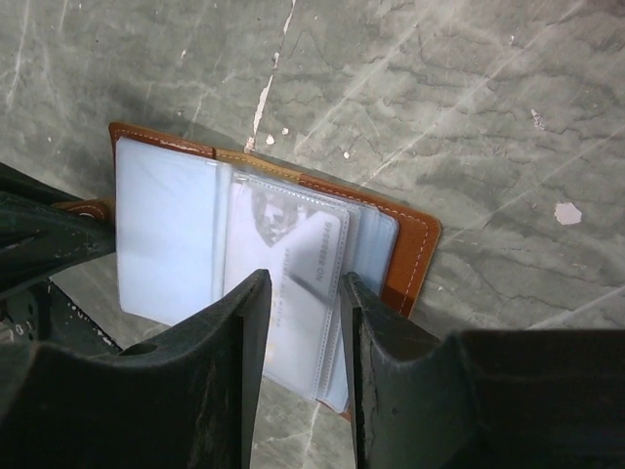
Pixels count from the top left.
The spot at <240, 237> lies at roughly 169 mm from the camera.
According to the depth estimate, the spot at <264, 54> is 152 mm from the camera.
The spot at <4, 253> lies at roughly 171 mm from the camera.
